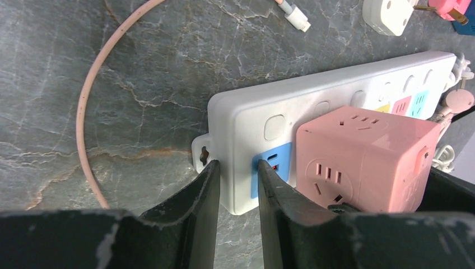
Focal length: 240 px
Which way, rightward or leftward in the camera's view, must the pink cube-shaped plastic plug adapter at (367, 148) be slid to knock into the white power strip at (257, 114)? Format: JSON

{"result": "leftward"}

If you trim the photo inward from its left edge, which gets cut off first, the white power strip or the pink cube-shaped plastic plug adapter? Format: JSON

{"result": "the white power strip"}

